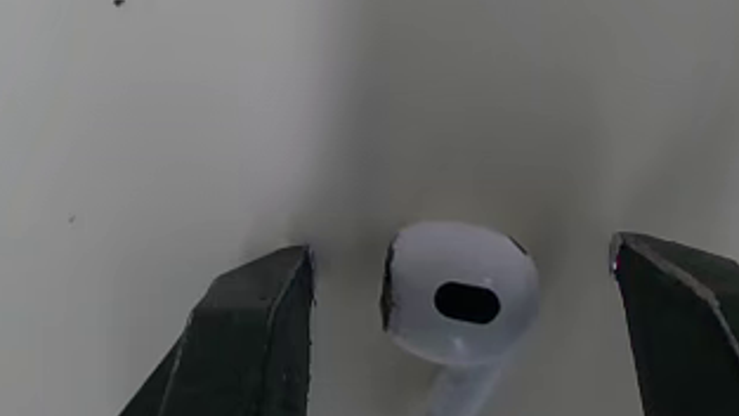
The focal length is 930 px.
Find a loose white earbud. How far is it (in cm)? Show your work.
Pixel: (456, 313)
Endpoints: (395, 341), (518, 341)
Apparent size = 518 - 395 = 123 px
Physical size ≈ 1.3 cm
Depth = focal length * physical size / apparent size = 930 * 1.3 / 123 = 9.8 cm
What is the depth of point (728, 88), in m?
0.098
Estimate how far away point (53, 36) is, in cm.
9.5
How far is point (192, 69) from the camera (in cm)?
9.6
